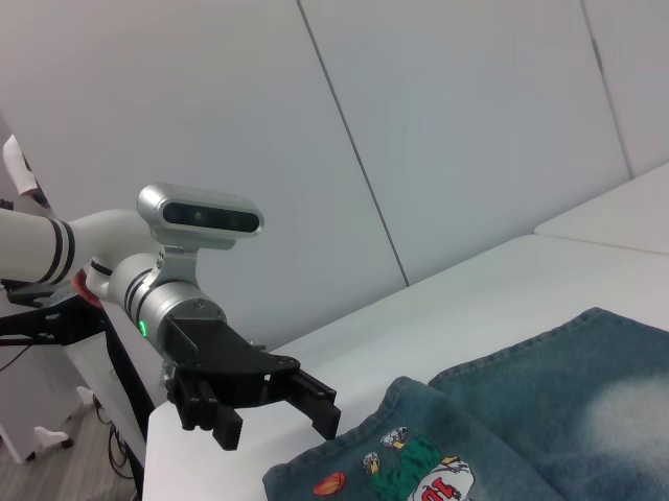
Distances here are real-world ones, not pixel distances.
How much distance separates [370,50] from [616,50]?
0.37 meters

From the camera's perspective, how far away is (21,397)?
9.389 ft

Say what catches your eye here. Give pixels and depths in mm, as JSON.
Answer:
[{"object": "shorts", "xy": [544, 419], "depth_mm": 487}]

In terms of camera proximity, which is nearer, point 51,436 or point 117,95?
point 117,95

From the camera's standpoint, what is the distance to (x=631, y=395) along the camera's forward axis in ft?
1.55

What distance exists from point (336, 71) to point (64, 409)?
2.78 meters

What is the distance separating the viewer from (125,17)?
2.590 feet

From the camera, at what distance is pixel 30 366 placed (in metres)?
2.96

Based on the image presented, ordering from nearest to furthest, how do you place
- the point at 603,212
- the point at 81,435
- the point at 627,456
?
the point at 627,456, the point at 603,212, the point at 81,435

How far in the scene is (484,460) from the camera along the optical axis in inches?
17.37

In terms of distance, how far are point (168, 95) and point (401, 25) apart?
32.5 centimetres

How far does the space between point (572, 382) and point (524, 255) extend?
0.36m

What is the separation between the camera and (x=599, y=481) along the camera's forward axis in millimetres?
403

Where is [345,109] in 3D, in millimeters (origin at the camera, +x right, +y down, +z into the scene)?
(7, -198, 871)

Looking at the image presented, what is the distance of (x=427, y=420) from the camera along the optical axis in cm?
52.3

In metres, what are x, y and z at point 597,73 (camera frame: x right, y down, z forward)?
(0.376, -0.263, 0.937)

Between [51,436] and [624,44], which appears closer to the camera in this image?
[624,44]

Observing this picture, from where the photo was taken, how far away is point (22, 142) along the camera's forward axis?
79.2 cm
